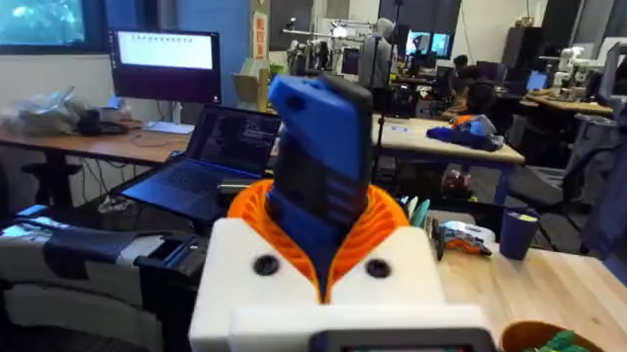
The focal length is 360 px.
Of point <528, 296> and point <43, 34>, the camera is farther from point <43, 34>.
